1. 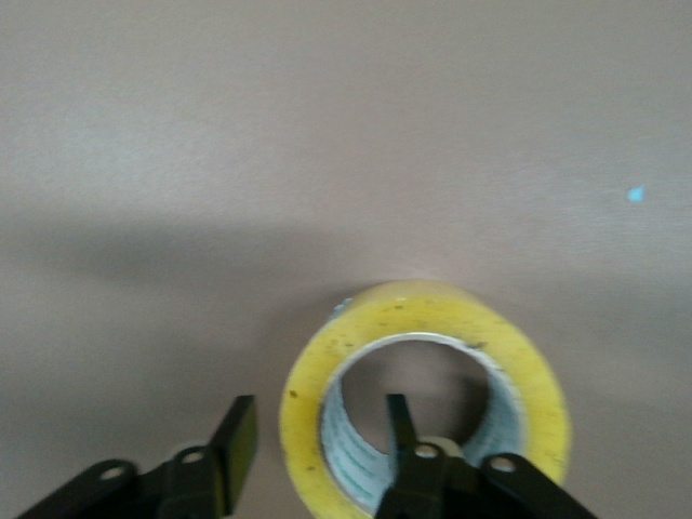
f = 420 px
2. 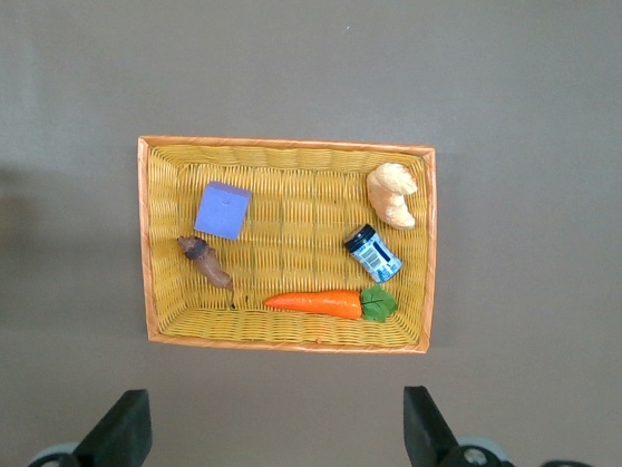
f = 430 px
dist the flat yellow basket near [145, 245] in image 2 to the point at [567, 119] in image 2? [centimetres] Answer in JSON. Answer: {"estimate_cm": 62.3}
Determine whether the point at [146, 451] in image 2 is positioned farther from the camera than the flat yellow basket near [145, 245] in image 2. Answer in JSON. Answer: {"estimate": false}
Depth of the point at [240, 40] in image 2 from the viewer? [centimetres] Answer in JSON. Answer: {"estimate_cm": 61.1}
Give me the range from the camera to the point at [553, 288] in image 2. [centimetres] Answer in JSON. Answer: {"estimate_cm": 65.0}
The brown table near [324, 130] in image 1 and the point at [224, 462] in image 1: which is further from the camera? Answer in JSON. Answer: {"estimate": "brown table near [324, 130] in image 1"}
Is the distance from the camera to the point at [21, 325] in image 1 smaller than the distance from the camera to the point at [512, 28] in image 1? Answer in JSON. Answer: {"estimate": false}
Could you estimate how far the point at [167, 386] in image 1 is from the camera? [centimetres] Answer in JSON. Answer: {"estimate_cm": 21.5}
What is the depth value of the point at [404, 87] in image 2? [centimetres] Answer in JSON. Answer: {"estimate_cm": 61.8}
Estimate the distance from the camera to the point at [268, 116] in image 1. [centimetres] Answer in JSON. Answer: {"estimate_cm": 20.1}
